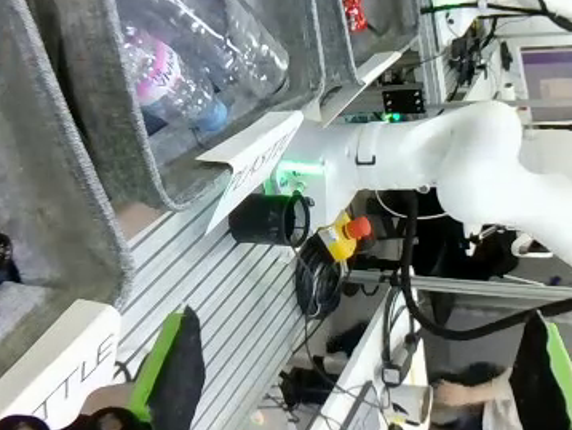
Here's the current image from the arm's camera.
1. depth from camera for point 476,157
about 79.8 cm
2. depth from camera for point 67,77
about 40.9 cm
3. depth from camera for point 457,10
about 184.6 cm
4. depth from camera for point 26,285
about 39.4 cm
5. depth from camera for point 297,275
about 108.3 cm
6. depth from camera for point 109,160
about 42.6 cm
